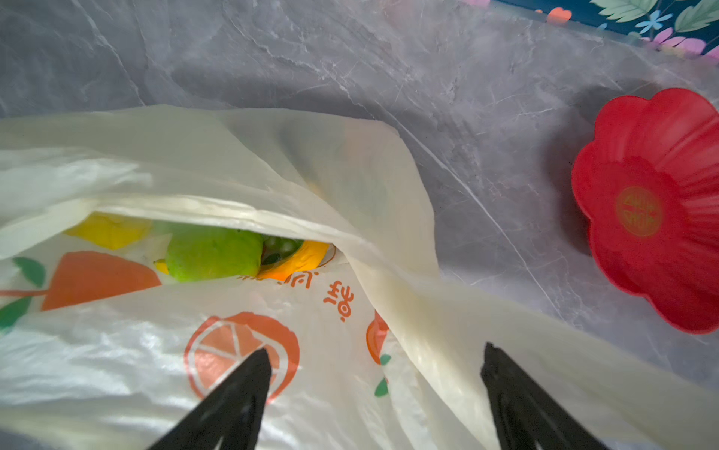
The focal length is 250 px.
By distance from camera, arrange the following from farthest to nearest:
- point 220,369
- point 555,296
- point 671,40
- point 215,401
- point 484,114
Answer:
point 671,40, point 484,114, point 555,296, point 220,369, point 215,401

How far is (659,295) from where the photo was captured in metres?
0.289

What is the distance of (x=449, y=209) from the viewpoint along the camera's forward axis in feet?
1.014

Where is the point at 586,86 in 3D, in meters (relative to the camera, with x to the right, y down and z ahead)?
(0.293, -0.171, 0.350)

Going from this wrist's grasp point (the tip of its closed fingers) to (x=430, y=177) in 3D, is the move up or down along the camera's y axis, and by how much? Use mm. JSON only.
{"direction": "up", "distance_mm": 97}

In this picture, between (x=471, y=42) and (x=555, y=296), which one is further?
(x=471, y=42)

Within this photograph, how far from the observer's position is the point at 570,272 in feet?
1.000

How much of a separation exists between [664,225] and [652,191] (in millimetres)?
43

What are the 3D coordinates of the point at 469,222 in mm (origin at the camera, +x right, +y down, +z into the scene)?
(114, 6, 307)

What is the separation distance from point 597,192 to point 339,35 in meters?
0.387

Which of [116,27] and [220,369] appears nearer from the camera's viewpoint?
[220,369]

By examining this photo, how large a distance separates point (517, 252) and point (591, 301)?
0.333ft

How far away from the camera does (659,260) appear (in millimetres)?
311

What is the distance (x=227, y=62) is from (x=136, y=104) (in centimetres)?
11.9

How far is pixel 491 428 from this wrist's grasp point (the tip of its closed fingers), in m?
0.080

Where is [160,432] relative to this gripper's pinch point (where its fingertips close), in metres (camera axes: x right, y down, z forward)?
(-0.096, 0.041, 0.020)

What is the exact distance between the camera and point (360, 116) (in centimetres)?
32.2

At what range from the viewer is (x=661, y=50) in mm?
383

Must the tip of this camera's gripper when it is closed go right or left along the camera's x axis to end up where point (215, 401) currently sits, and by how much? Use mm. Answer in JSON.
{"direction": "left", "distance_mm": 41}

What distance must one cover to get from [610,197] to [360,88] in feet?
1.130

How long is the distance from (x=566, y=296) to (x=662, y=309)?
8.3 centimetres

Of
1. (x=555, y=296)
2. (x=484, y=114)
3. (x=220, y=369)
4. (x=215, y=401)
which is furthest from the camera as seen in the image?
(x=484, y=114)

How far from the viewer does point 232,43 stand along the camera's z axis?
1.076 feet

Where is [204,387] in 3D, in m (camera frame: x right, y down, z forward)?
(-0.084, 0.078, 0.123)

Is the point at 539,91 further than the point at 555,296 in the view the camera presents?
Yes

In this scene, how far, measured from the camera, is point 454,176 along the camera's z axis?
12.45 inches

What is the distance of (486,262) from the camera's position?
0.986 ft
